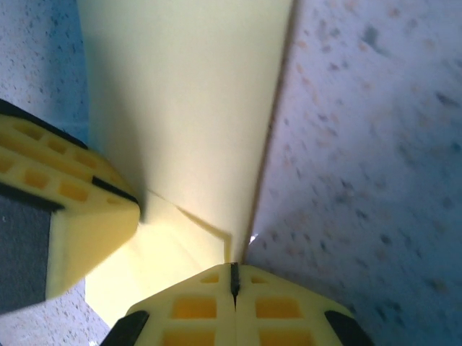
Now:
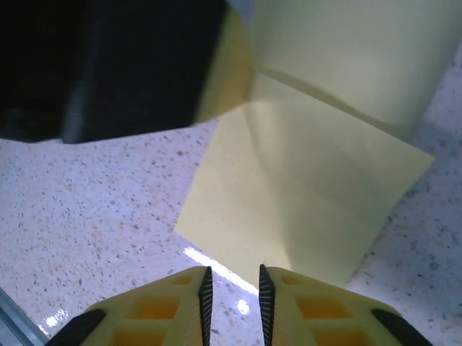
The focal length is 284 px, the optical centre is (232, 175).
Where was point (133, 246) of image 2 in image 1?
[70, 332]
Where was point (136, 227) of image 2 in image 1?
[66, 314]
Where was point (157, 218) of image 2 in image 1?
[76, 306]
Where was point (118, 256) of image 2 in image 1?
[63, 340]
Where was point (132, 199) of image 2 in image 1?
hidden
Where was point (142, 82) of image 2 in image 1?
moved
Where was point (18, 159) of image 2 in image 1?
out of view
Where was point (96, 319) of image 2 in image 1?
on the gripper
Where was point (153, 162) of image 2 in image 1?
hidden
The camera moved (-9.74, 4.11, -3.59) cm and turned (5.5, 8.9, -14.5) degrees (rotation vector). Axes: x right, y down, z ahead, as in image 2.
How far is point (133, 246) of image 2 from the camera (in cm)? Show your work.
Same point in image 1: (70, 332)
Lens distortion: small
Corrected for the turn = (70, 332) rotated by (-5.5, -8.9, 14.5) degrees = (-53, 331)
Shift in x = -53 − 133 = -186 px
Pixels from centre = -53 − 232 = -285 px
Depth = (focal length × move right − pixels from centre × move ahead) / shift = (284 × (-9.74) − (-285) × (-3.59)) / (-186) = (-2766.16 − 1023.15) / (-186) = -3789.31 / (-186) = 20.4 cm
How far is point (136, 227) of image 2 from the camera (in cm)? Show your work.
Same point in image 1: (66, 314)
Lens distortion: small
Corrected for the turn = (66, 314) rotated by (-5.5, -8.9, 14.5) degrees = (-51, 308)
Shift in x = -51 − 136 = -187 px
Pixels from centre = -51 − 232 = -283 px
Depth = (focal length × move right − pixels from centre × move ahead) / shift = (284 × (-9.74) − (-283) × (-3.59)) / (-187) = (-2766.16 − 1015.97) / (-187) = -3782.13 / (-187) = 20.2 cm
